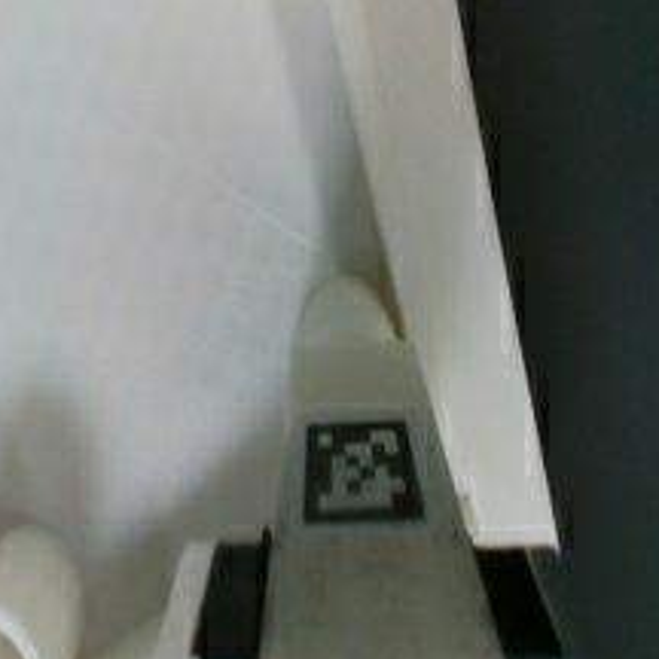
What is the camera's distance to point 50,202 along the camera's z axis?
0.472ft

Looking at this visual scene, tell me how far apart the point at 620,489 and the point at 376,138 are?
0.116 meters

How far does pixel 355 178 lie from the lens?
14.5 centimetres

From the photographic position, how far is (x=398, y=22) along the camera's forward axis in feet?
0.373

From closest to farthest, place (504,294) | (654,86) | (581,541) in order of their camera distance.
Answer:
(504,294) < (654,86) < (581,541)

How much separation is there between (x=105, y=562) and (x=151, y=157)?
78mm

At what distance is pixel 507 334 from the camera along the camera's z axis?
126 millimetres

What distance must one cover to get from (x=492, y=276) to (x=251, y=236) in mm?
70

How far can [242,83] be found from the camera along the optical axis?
14.0cm

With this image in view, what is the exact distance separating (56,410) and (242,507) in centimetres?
6.1

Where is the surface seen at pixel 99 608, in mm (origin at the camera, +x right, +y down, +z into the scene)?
(-78, 53, 164)

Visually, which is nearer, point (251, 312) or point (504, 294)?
point (504, 294)

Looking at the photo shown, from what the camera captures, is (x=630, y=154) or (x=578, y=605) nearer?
(x=630, y=154)

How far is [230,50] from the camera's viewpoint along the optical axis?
0.139 metres

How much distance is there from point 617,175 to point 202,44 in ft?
0.418

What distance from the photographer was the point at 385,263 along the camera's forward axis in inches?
5.86

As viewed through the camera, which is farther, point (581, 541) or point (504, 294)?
point (581, 541)

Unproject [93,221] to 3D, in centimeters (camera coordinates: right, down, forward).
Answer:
(-7.1, -1.8, 14.5)

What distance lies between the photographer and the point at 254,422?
6.13 inches

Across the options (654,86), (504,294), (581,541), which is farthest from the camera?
(581,541)

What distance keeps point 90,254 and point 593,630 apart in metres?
0.184

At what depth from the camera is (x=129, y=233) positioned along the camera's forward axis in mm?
146

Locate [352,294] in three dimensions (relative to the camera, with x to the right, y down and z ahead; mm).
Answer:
(7, -6, 145)
